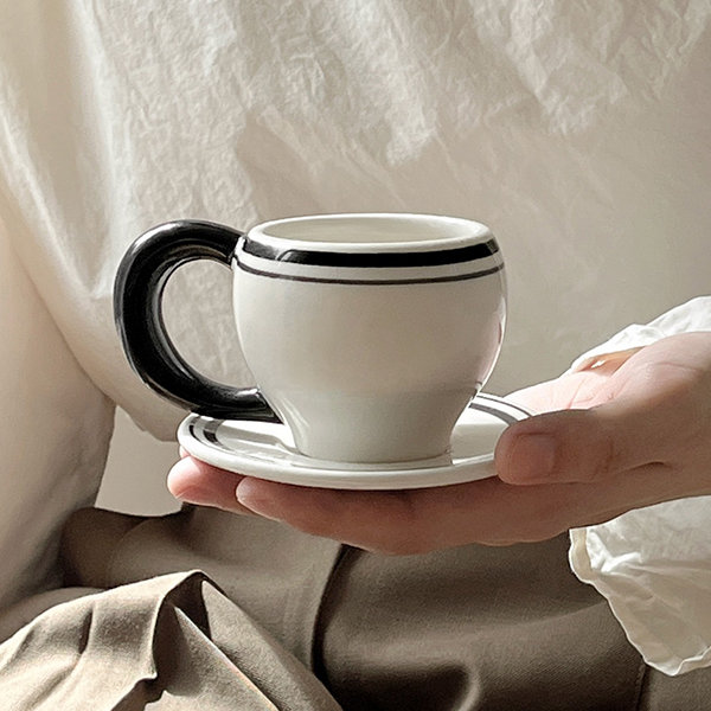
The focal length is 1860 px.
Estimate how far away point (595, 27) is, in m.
0.790
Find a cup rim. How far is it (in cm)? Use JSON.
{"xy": [410, 219], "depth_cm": 62.6}
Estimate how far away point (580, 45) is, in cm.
79.3
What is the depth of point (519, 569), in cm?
77.7
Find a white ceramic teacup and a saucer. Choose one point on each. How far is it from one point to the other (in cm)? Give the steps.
White ceramic teacup: pixel (332, 327), depth ≈ 57.6 cm
Saucer: pixel (341, 475), depth ≈ 57.3 cm
Offset across the image ≈ 4.6 cm
Depth offset = 57.6 - 57.3 = 0.3 cm
Distance = sqrt(offset across the image^2 + depth offset^2) = sqrt(4.6^2 + 0.3^2) = 4.6 cm
